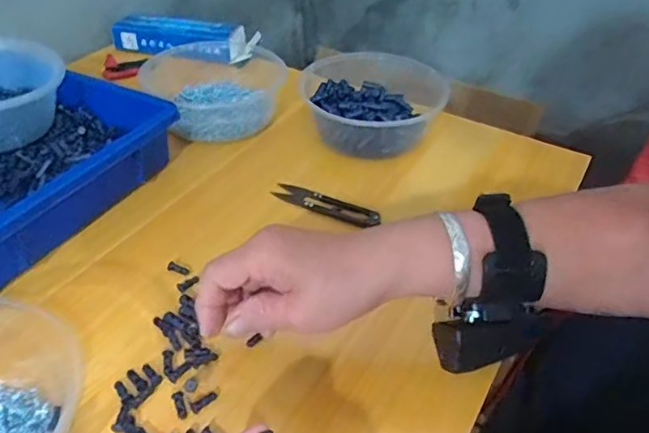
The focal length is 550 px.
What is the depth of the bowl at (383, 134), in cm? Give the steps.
Edge pixels: (300, 94), (450, 94)
Real span ≈ 14.8 cm
Apparent span = 450 - 300 = 150 px
Depth = focal length * real span / apparent span = 550 * 14.8 / 150 = 54.3 cm
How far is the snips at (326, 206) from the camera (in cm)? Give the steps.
Edge pixels: (276, 190), (380, 223)
Real span ≈ 9.5 cm
Apparent span = sqrt((380 - 276)^2 + (223 - 190)^2) = 109 px
Depth = focal length * real span / apparent span = 550 * 9.5 / 109 = 47.9 cm
